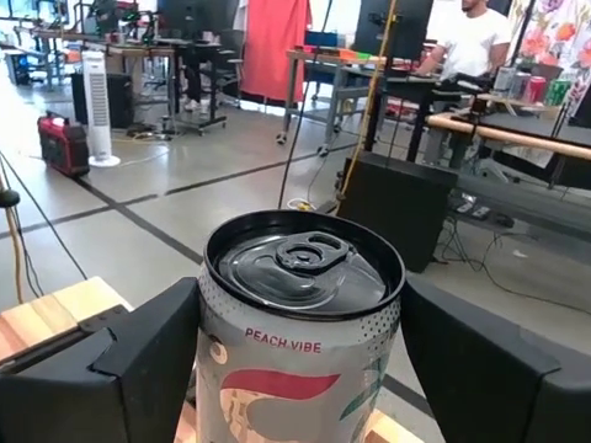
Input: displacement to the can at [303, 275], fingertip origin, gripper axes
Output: 0.1 cm to the left, 0.6 cm up, 0.1 cm back
